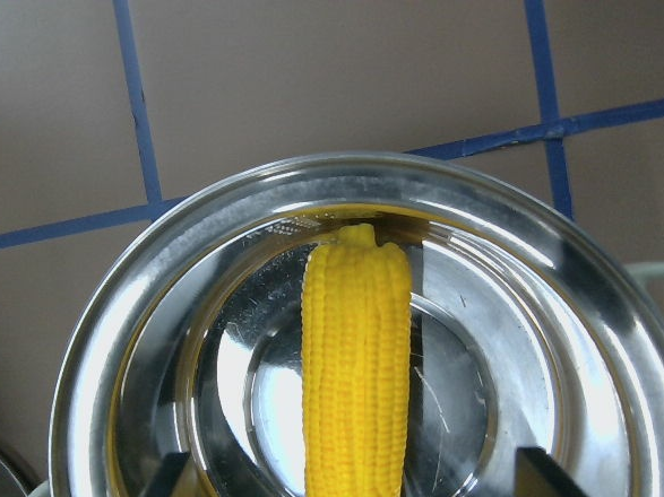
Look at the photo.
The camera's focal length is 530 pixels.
The distance from the gripper fingertips to the corn at 356,288 is what?
A) 69.6 cm
B) 16.6 cm
C) 8.1 cm
D) 33.9 cm
Answer: C)
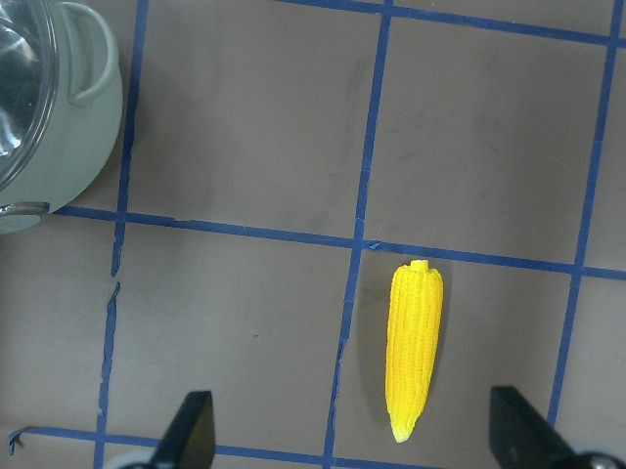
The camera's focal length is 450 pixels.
The distance from the gripper fingertips to the corn at 416,303 is what?
A) 18.1 cm
B) 28.5 cm
C) 44.9 cm
D) 11.5 cm
Answer: B)
